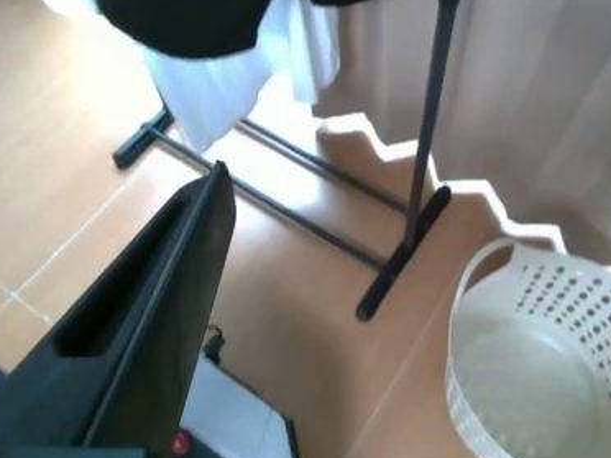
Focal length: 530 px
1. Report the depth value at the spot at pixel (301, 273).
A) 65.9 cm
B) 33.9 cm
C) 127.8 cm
C
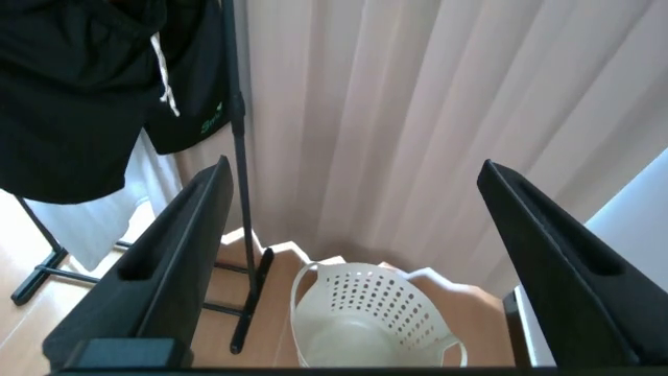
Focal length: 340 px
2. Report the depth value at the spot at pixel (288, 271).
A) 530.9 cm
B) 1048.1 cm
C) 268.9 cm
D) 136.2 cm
D
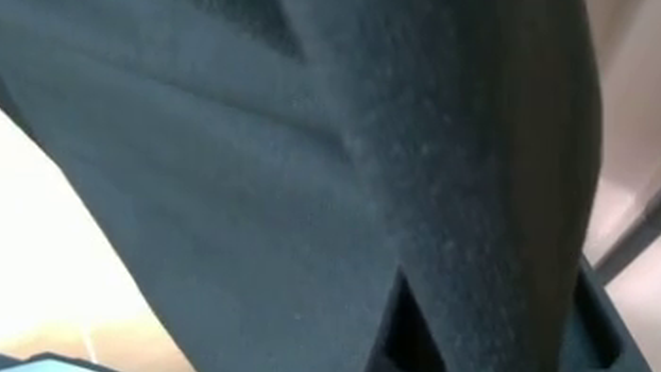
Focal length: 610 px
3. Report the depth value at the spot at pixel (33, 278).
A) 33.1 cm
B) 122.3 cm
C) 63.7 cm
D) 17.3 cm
B
